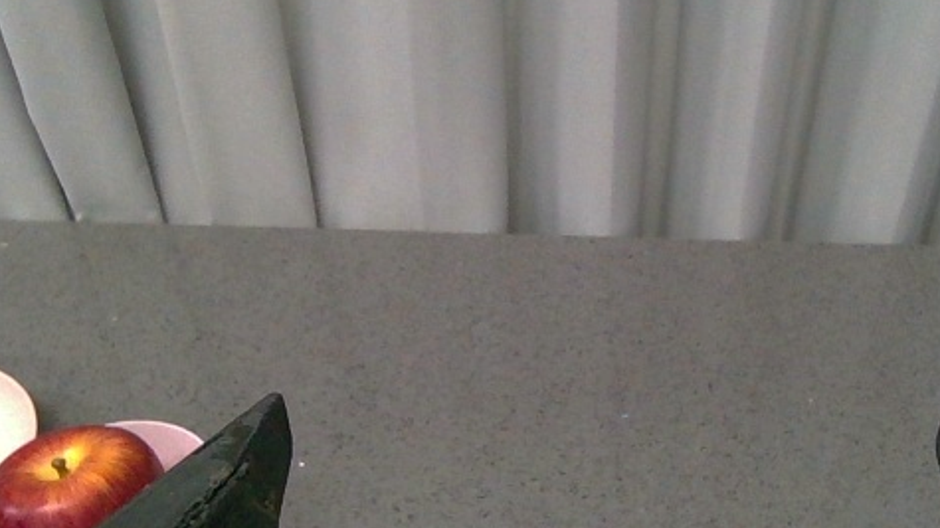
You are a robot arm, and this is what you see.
Question: Looking at this frame, how far are the fingertips from the apple at [62, 483]? Measure in centimetres.
Answer: approx 34.2 cm

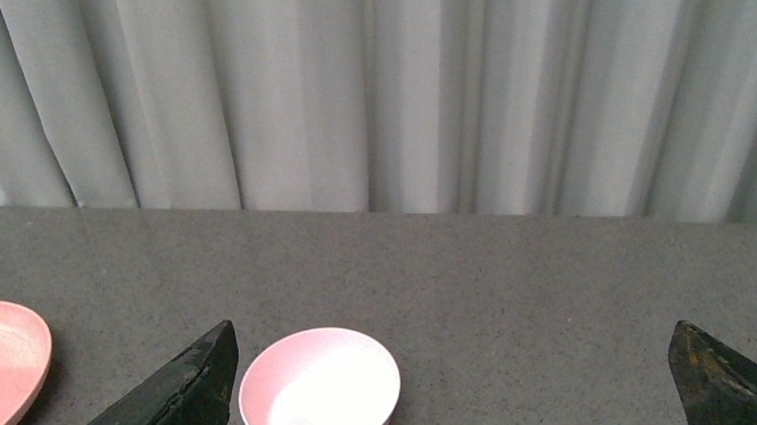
Question: Looking at this frame, how far are the fingertips from the bowl at [321, 391]? Measure in centimetres.
Answer: approx 37.7 cm

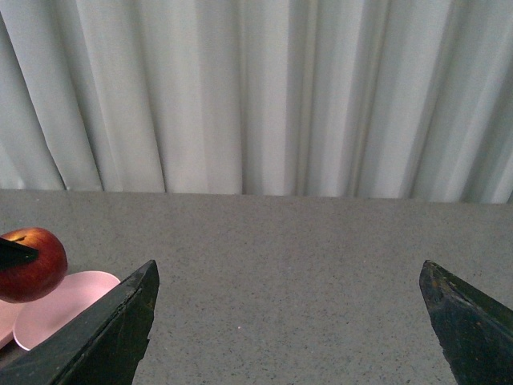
Question: Looking at this frame, how far are the fingertips from the apple at [26, 282]? Measure in centimetres.
Answer: approx 31.0 cm

